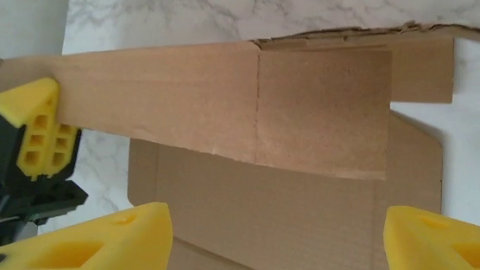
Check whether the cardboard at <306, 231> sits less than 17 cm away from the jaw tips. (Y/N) N
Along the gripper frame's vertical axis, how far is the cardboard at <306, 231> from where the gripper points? down by 16.1 cm
